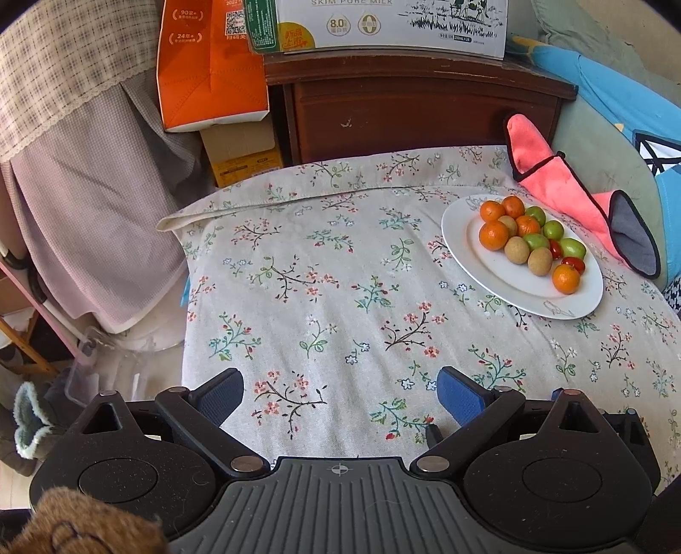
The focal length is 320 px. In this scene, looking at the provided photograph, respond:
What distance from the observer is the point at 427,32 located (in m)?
0.320

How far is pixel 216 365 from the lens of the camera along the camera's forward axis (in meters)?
0.248

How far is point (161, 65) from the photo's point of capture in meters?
0.326

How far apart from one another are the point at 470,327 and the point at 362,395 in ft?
0.365

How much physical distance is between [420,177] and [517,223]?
15.0 centimetres

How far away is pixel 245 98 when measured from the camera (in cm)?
39.1

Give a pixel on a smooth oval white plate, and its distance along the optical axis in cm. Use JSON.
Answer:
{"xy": [510, 290], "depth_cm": 26.8}

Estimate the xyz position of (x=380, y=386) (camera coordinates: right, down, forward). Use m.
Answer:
(0.029, 0.069, 0.231)

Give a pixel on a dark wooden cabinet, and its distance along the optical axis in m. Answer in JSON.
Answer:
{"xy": [417, 114], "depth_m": 0.379}

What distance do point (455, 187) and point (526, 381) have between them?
296 mm

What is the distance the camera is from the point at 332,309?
279 mm

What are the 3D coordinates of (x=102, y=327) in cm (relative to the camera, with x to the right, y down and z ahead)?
(-54.7, 7.6, 57.4)

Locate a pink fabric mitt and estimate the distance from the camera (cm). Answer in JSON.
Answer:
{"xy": [553, 187], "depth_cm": 39.4}

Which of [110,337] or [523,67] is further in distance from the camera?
[110,337]

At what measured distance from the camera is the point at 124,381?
1.870 feet

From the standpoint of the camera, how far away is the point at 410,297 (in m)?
0.284

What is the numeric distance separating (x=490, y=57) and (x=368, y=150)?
0.264 m

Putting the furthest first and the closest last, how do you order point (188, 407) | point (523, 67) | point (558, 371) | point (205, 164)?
1. point (205, 164)
2. point (523, 67)
3. point (558, 371)
4. point (188, 407)

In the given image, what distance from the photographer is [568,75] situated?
13.44 inches

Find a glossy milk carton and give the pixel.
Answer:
(383, 21)

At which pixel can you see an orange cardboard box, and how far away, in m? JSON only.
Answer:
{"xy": [209, 68], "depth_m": 0.357}

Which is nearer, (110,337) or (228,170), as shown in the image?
(228,170)
